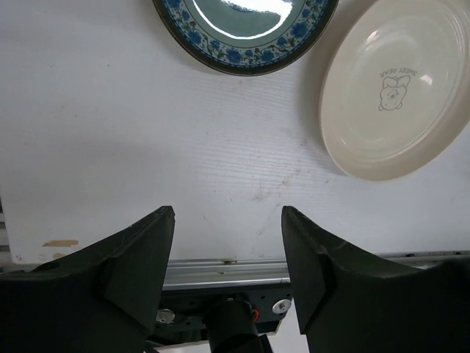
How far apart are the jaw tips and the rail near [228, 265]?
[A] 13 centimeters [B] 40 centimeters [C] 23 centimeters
[C] 23 centimeters
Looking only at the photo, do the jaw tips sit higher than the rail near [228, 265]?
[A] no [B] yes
[B] yes
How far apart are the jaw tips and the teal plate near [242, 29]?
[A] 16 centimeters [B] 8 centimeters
[A] 16 centimeters
